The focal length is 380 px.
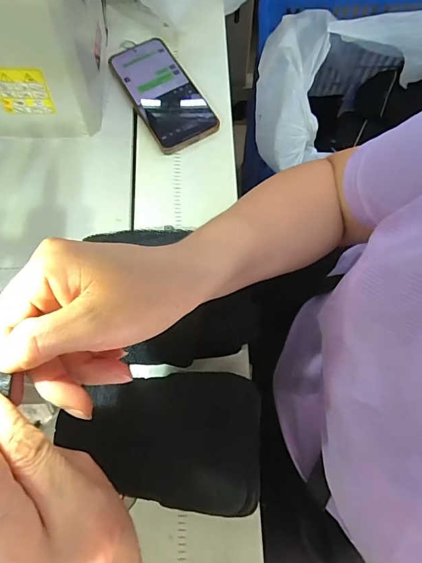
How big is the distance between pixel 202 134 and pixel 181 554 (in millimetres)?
398

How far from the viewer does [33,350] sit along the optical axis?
0.169 m

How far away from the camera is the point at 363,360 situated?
0.772ft

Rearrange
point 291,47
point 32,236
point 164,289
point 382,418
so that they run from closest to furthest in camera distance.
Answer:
1. point 164,289
2. point 382,418
3. point 32,236
4. point 291,47

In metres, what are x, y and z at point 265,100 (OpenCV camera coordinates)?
(0.087, -0.294, 0.598)

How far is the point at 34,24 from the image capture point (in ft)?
0.901

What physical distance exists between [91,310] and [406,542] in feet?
0.606

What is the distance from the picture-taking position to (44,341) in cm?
17.0

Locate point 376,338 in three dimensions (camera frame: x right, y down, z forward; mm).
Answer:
(94, 32, 231)

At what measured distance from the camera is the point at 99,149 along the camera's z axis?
421 millimetres

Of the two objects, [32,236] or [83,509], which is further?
[32,236]

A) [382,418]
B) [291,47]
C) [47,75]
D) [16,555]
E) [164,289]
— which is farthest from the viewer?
[291,47]

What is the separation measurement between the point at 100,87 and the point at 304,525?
0.551 metres

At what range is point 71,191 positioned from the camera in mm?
403

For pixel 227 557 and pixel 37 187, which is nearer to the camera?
pixel 227 557

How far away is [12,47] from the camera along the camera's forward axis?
293 millimetres

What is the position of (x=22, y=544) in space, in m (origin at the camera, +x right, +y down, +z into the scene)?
(-0.066, 0.091, 0.138)

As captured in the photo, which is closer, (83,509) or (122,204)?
(83,509)

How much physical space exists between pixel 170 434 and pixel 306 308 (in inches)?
8.90

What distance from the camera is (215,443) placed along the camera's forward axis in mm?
314

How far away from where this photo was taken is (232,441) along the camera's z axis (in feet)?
1.038

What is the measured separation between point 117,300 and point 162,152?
0.283m

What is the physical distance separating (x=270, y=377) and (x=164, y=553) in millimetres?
205
